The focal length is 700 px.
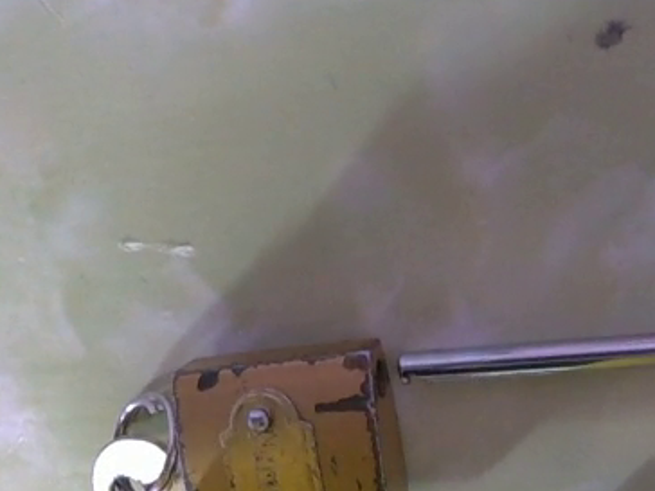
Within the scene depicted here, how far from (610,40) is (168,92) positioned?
0.055m

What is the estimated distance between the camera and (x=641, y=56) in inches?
3.11

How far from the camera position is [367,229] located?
0.294 ft

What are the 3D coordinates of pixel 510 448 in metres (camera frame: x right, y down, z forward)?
(0.024, 0.026, 0.088)

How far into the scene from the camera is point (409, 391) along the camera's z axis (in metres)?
0.091

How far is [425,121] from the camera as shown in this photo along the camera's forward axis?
86 millimetres

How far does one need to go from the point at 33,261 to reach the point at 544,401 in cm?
7.4

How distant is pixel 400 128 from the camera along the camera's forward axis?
8.7 centimetres

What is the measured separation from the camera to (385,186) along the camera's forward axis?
8.8 centimetres

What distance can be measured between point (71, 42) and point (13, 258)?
0.032m

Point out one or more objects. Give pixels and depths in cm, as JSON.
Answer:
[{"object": "key", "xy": [125, 488], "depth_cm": 10.0}, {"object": "brass padlock", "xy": [292, 461], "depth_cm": 8.3}]

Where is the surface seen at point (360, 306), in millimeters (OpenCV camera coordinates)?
(4, 8, 91)

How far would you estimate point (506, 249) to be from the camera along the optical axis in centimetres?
8.5

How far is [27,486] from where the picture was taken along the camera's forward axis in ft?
0.356

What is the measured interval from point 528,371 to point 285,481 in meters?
0.033
